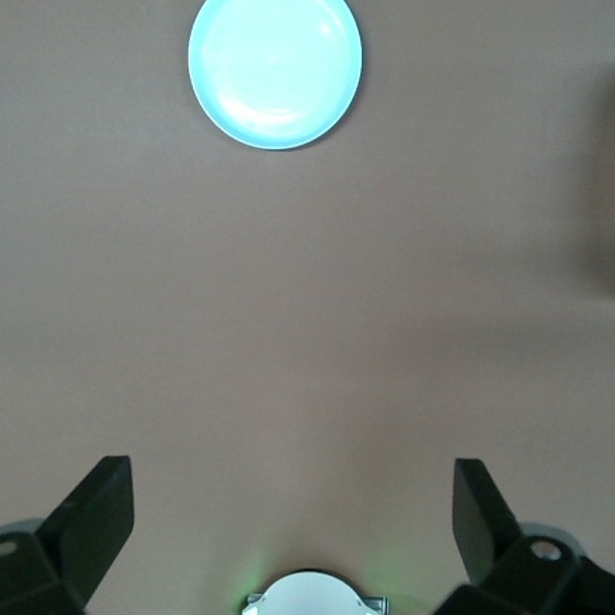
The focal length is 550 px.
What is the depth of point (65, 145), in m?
0.623
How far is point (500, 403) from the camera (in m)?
0.653
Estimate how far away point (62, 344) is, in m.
0.671
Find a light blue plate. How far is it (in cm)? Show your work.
Location: (273, 48)
Edge pixels: (189, 56), (360, 56)
Apparent size = 360 - 189 = 171 px
Real size ≈ 18.4 cm
Depth = focal length * real size / apparent size = 550 * 18.4 / 171 = 59.2 cm
